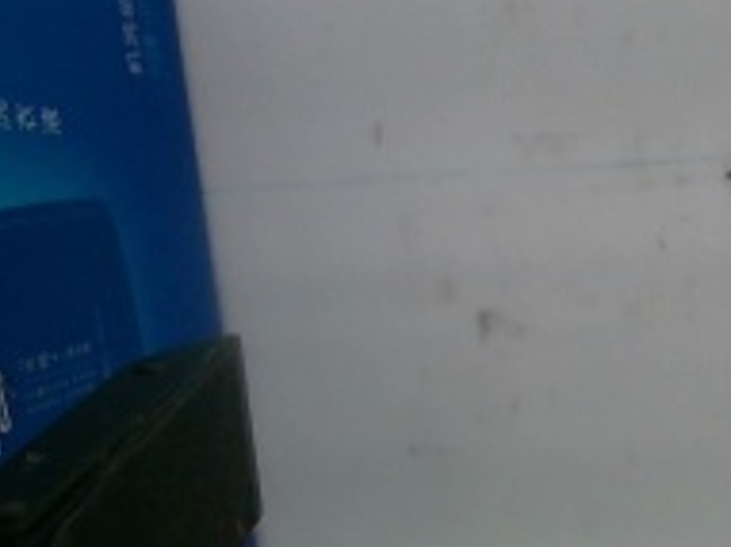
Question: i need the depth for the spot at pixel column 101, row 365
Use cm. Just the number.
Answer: 19.2

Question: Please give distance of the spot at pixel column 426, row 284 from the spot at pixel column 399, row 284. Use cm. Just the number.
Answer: 0.8

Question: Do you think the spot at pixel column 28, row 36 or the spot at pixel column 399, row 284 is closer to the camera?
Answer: spot at pixel column 28, row 36

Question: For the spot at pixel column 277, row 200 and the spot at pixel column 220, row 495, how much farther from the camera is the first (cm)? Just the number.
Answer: 14.9

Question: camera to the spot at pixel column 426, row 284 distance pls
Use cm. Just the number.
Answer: 23.1

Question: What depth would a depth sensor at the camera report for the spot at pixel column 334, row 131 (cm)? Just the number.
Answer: 23.4

